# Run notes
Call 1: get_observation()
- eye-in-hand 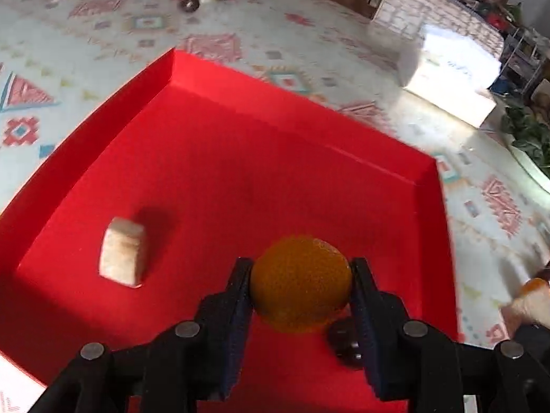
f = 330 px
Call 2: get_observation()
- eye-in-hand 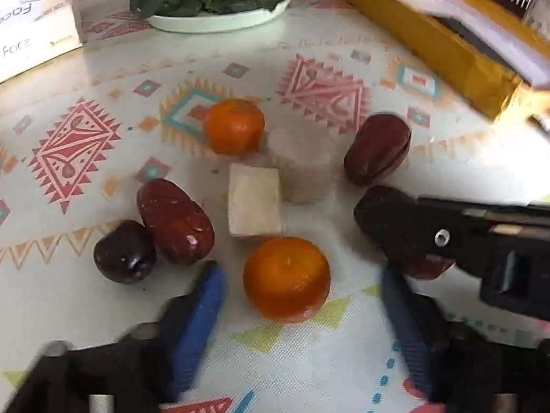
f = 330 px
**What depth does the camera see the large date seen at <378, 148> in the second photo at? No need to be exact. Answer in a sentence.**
In camera coordinates, the large date seen at <378, 148> in the second photo has a depth of 6 inches.

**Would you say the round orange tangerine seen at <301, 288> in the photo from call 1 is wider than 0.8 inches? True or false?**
True.

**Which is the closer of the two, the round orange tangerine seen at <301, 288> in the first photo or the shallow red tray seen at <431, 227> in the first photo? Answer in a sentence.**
Comparing how far the round orange tangerine seen at <301, 288> in the first photo and the shallow red tray seen at <431, 227> in the first photo are from the camera, the nearer is the round orange tangerine.

